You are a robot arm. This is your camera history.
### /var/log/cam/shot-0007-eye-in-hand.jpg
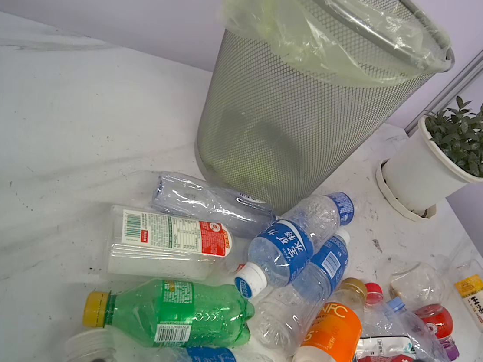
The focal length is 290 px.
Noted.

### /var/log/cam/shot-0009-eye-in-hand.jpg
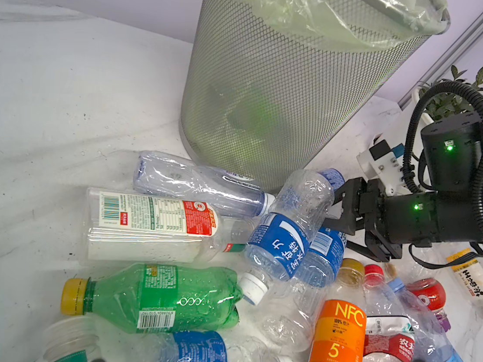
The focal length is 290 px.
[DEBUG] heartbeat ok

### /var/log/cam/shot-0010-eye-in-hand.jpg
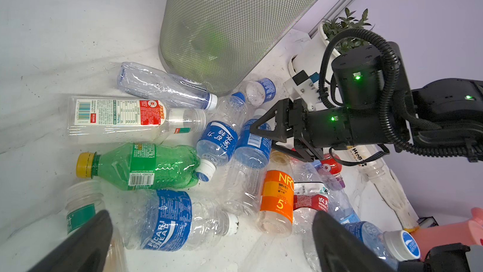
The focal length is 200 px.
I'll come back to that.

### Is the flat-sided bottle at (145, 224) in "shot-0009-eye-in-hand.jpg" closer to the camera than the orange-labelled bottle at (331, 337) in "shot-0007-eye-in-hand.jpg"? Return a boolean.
True

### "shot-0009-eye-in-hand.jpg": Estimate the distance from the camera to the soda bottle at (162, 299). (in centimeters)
About 26.4 centimetres.

